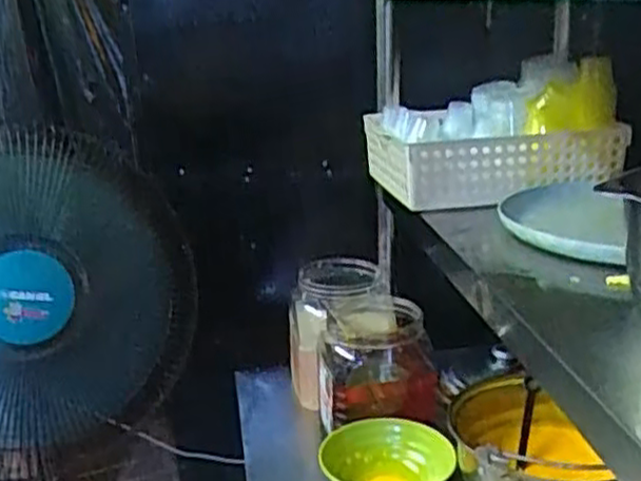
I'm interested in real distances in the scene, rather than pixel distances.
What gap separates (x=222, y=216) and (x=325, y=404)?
14.60 inches

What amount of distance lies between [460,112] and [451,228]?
173mm

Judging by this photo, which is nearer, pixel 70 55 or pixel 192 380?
pixel 192 380

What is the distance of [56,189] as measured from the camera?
3.787 ft

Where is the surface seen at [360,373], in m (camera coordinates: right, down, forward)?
(0.047, 0.158, 0.918)

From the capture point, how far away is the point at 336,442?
0.906 metres

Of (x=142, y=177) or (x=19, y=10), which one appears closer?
(x=142, y=177)

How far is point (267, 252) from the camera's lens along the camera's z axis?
1226mm

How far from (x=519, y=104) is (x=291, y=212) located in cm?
40.4

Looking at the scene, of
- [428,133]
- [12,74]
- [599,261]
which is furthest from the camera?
[12,74]

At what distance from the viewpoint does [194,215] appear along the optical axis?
3.812ft

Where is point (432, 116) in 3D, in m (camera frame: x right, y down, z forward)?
(0.139, -0.153, 0.955)

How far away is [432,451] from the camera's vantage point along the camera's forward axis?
884 millimetres

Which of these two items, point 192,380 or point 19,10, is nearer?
point 192,380

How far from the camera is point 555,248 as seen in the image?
707 mm

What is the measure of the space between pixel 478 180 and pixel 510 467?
1.030 feet

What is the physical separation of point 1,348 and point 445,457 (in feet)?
1.708

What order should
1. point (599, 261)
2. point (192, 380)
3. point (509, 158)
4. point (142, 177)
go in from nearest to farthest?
point (599, 261), point (509, 158), point (142, 177), point (192, 380)

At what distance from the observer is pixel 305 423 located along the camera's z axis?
124.7 centimetres

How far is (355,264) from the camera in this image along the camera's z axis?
3.528ft

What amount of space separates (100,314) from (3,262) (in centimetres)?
18.4

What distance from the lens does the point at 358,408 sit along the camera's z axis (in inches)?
36.84

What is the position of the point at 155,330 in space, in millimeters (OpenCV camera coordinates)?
(-211, 115, 992)
